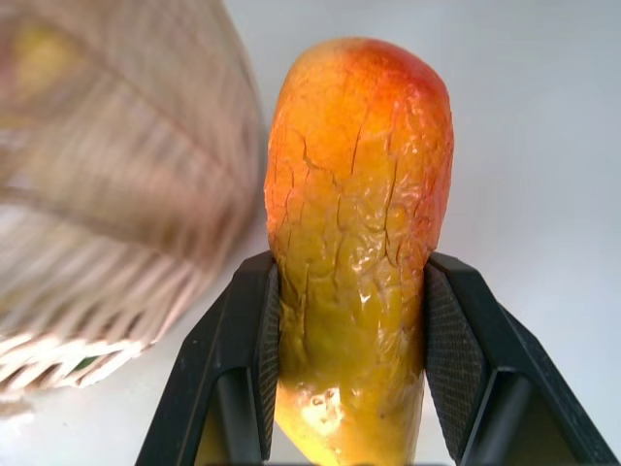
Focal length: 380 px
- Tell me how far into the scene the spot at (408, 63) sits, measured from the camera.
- I'd say 8.3 centimeters.
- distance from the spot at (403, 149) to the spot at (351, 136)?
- The distance is about 1.1 centimeters.
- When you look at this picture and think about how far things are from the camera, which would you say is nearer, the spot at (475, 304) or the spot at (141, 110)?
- That would be the spot at (475, 304).
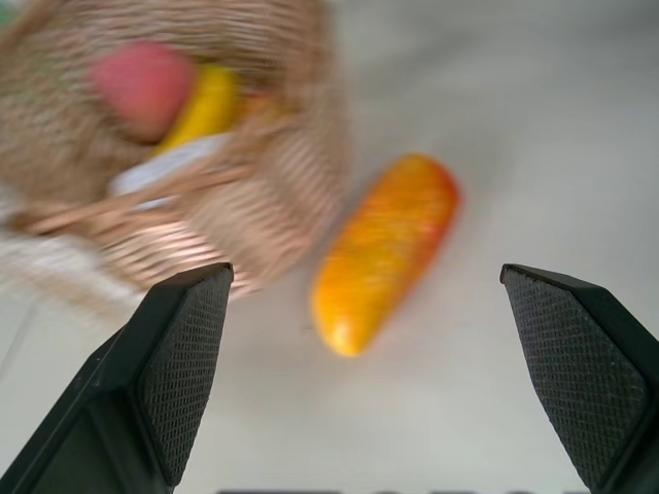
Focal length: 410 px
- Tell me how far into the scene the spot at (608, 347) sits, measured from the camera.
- I'd say 6.6 centimeters.
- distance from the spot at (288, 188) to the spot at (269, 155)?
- The distance is about 2.6 centimeters.
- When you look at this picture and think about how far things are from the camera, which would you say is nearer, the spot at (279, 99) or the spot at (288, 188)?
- That would be the spot at (279, 99).
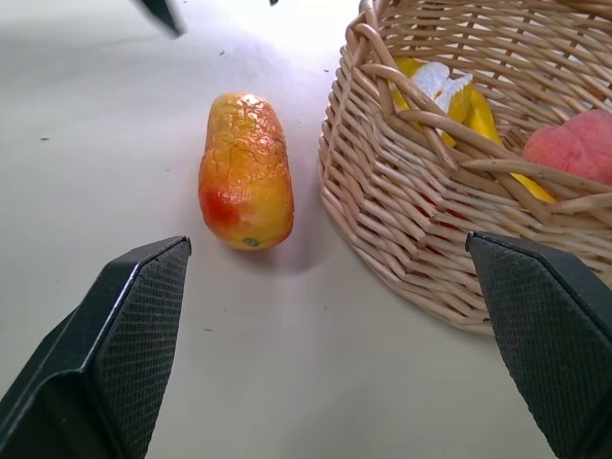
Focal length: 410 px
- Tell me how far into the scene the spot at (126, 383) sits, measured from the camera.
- I'd say 6.3 centimeters.
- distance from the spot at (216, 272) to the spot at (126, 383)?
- The distance is about 13.9 centimeters.
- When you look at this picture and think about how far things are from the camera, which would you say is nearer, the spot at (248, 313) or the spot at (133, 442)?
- That would be the spot at (133, 442).
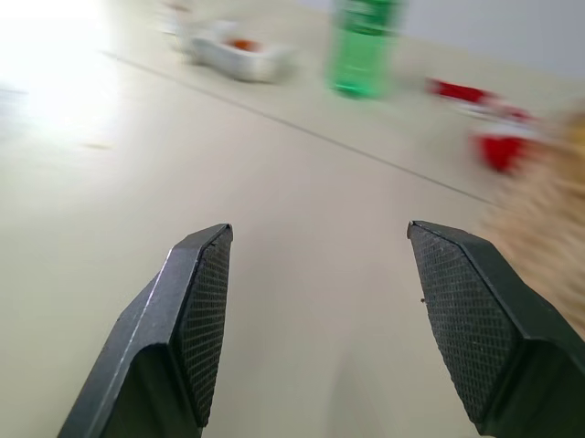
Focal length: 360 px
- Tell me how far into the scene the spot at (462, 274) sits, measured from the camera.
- I'd say 7.3 centimeters.
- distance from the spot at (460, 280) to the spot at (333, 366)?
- The distance is about 8.9 centimeters.
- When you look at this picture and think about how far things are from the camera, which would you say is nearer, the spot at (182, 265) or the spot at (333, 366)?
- That would be the spot at (182, 265).
